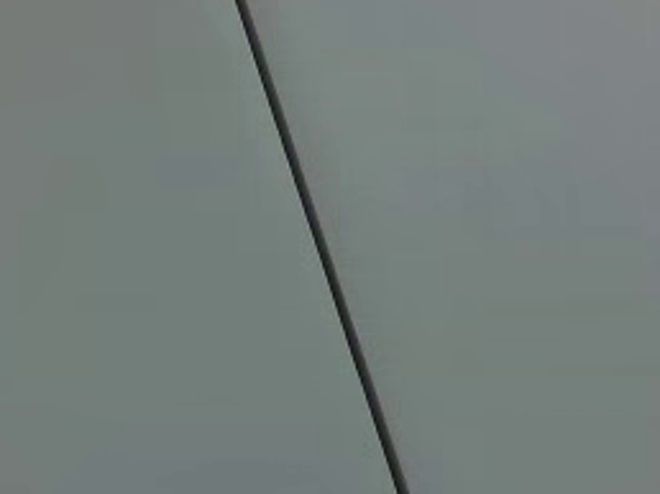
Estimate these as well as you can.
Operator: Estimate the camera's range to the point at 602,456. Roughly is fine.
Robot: It's about 479 millimeters away.
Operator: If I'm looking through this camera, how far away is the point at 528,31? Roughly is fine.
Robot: 553 millimeters or so.
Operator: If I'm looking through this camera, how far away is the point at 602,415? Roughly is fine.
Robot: Approximately 486 millimeters.
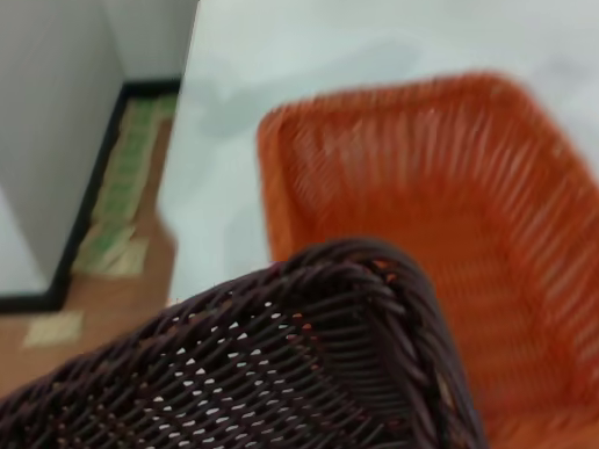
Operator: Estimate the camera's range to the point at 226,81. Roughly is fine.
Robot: It's about 692 millimeters away.
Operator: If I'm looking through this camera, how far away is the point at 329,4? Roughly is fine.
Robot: 788 millimeters or so.
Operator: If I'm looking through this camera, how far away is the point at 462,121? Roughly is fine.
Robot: Approximately 522 millimeters.
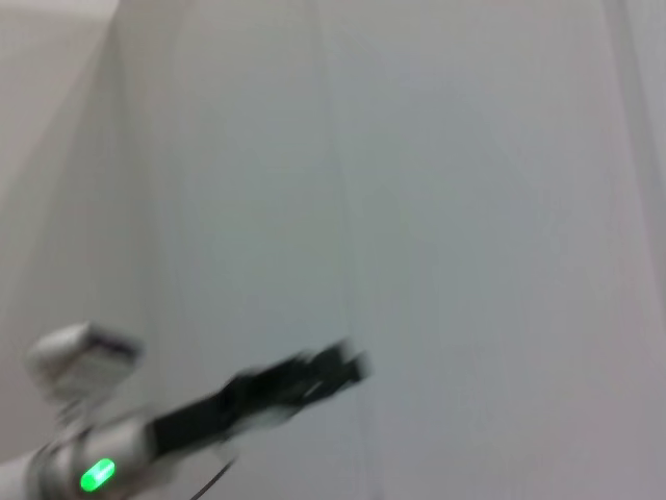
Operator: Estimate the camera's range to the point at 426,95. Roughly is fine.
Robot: It's about 657 millimeters away.
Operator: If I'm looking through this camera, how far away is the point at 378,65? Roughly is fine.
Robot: 710 millimeters or so.
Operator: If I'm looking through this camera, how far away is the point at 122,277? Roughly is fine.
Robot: Approximately 1125 millimeters.
